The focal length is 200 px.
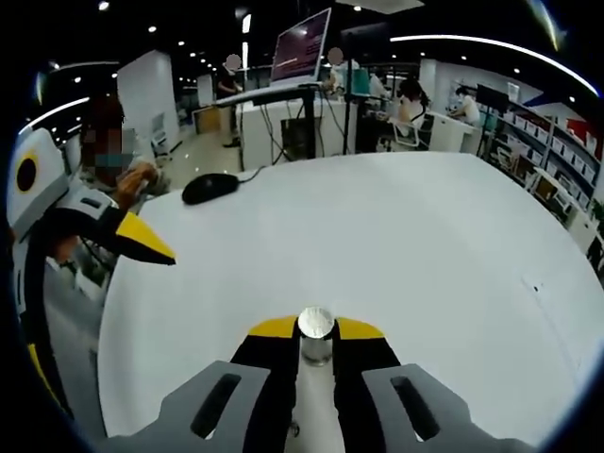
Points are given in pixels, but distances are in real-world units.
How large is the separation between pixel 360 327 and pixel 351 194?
0.25 m

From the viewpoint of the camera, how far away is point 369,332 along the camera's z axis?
0.277ft

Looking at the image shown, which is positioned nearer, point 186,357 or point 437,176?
point 186,357

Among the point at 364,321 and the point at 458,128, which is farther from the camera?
the point at 458,128

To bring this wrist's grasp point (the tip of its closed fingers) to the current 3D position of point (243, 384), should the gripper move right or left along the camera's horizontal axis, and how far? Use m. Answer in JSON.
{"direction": "left", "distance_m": 0.025}

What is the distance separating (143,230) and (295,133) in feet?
7.08

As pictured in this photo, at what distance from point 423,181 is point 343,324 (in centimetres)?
37.7

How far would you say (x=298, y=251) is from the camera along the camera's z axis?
0.22 metres

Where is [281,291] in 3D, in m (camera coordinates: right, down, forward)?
(-0.029, 0.058, 0.185)

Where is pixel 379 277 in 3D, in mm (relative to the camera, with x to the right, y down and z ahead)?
(71, 49, 194)

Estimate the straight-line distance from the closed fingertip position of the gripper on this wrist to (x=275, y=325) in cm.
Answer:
4.2

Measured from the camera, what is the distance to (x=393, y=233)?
0.805ft

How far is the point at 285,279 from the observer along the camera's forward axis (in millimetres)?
195

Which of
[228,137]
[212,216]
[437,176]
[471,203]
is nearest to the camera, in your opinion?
[212,216]

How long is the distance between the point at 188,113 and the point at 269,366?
17.755 ft

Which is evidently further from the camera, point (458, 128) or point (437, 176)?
point (458, 128)

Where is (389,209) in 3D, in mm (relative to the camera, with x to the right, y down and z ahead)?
(117, -31, 285)

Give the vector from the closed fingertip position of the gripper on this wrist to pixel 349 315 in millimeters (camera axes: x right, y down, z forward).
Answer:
(30, 13, 39)

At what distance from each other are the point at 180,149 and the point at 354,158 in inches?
170.29

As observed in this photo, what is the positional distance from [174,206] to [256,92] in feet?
0.95

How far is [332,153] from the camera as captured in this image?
1.92 m

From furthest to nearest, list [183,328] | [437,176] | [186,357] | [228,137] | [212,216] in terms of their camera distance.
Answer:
[228,137] → [437,176] → [212,216] → [183,328] → [186,357]

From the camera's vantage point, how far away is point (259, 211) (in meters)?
0.28

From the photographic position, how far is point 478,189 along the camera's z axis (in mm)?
367

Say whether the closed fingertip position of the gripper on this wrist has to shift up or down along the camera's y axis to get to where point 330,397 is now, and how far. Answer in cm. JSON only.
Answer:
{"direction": "down", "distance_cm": 6.2}

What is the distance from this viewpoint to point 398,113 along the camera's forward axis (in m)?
1.66

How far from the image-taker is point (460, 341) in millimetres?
129
